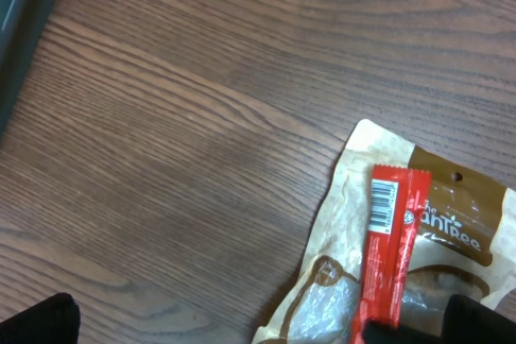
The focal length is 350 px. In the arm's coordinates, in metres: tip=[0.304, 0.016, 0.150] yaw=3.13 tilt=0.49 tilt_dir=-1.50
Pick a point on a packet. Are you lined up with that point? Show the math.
Packet: pixel (486, 234)
Where the gripper would land: (264, 245)
Gap right in the image: about 0.148 m
Gap up in the image: about 0.012 m
Image right, in the arm's axes = (cos(yaw), sin(yaw)) = (cos(3.13), sin(3.13)) = (-1.000, 0.012)
Image up, in the arm's axes = (-sin(yaw), cos(yaw)) = (-0.012, -1.000)
Move = gap right * image right + gap up * image up = 0.148 * (-1.000, 0.012) + 0.012 * (-0.012, -1.000) = (-0.148, -0.010) m
New position = tip + move = (0.304, 0.016) + (-0.148, -0.010) = (0.156, 0.006) m
Length of the move = sqrt((-0.148)^2 + (-0.010)^2) = 0.148 m
Lined up (within 0.02 m)? 0.148 >= 0.02, so no
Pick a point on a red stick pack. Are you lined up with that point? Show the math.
Red stick pack: pixel (399, 185)
Where the gripper would land: (264, 245)
Gap right in the image: about 0.086 m
Gap up in the image: about 0.043 m
Image right, in the arm's axes = (cos(yaw), sin(yaw)) = (cos(3.13), sin(3.13)) = (-1.000, 0.012)
Image up, in the arm's axes = (-sin(yaw), cos(yaw)) = (-0.012, -1.000)
Move = gap right * image right + gap up * image up = 0.086 * (-1.000, 0.012) + 0.043 * (-0.012, -1.000) = (-0.087, -0.042) m
New position = tip + move = (0.304, 0.016) + (-0.087, -0.042) = (0.217, -0.026) m
Length of the move = sqrt((-0.087)^2 + (-0.042)^2) = 0.097 m
Lined up (within 0.02 m)? 0.097 >= 0.02, so no
